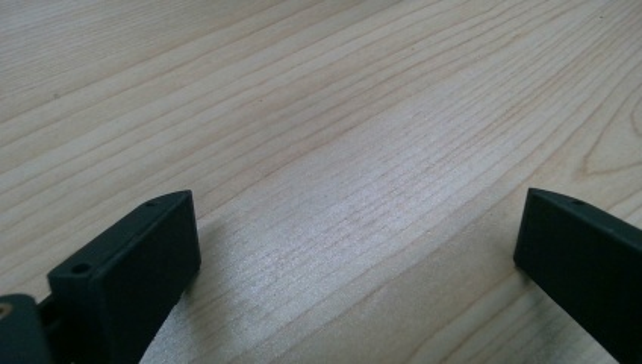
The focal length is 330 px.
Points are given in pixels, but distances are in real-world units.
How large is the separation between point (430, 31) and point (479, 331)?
137 millimetres

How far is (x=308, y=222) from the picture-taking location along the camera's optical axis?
121mm

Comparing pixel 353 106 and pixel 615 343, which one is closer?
pixel 615 343

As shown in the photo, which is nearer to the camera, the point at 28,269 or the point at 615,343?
the point at 615,343

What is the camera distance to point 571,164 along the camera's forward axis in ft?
0.437

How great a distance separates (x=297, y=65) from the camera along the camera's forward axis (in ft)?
0.501

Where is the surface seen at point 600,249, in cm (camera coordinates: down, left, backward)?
(1.4, -6.0, -7.0)

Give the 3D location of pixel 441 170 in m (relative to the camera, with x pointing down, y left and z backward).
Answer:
(-0.005, -0.048, -0.131)

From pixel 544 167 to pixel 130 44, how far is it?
194 millimetres

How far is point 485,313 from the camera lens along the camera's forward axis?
0.109m

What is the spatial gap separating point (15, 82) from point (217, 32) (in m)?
0.092

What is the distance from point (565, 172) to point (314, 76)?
0.369ft

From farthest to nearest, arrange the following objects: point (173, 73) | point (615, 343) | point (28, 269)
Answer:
point (173, 73), point (28, 269), point (615, 343)

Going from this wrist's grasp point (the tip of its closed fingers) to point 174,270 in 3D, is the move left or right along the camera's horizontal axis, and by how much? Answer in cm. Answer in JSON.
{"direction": "left", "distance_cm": 4.5}

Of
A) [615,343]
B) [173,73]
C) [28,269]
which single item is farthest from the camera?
[173,73]

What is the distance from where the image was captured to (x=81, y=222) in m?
0.118

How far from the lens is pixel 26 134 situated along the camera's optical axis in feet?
0.442

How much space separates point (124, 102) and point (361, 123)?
0.103 metres

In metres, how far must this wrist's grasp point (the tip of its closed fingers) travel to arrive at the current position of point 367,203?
0.013

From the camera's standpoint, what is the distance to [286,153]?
13.3 centimetres

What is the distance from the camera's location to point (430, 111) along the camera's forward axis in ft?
0.470

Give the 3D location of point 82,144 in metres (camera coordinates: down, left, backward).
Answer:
(-0.015, 0.097, -0.132)

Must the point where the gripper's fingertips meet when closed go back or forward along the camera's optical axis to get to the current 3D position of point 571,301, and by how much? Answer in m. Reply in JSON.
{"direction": "back", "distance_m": 0.035}

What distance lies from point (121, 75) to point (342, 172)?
11.1 cm

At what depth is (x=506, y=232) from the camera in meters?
0.121

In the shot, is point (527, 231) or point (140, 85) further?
point (140, 85)

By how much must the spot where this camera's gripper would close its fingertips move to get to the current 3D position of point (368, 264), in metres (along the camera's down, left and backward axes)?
(0.021, -0.007, -0.001)
